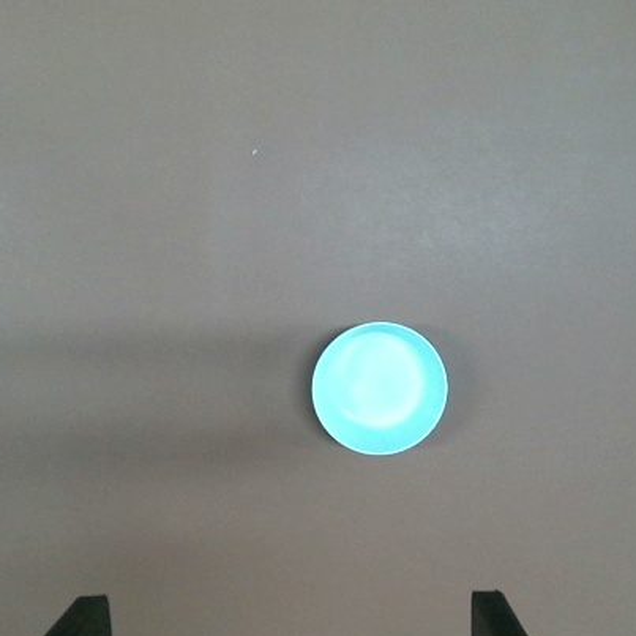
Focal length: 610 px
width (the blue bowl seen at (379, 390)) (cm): 12.5
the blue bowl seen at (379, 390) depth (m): 0.575
